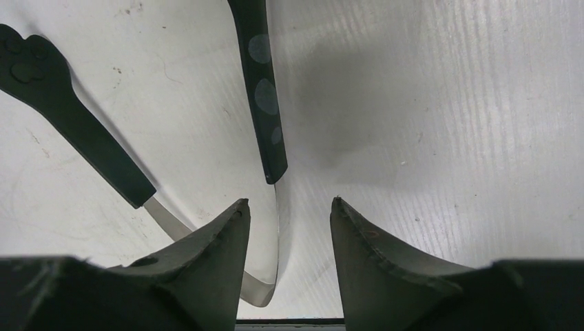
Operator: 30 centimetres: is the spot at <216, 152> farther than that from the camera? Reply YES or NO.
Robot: NO.
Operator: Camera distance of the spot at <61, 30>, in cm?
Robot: Looks like 17.7 centimetres.
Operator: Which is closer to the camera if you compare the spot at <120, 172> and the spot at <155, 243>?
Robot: The spot at <120, 172> is nearer.
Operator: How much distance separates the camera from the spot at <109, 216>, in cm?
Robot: It's roughly 24.6 centimetres from the lens.
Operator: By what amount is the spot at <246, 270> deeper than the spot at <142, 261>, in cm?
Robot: 15.0 centimetres more distance.
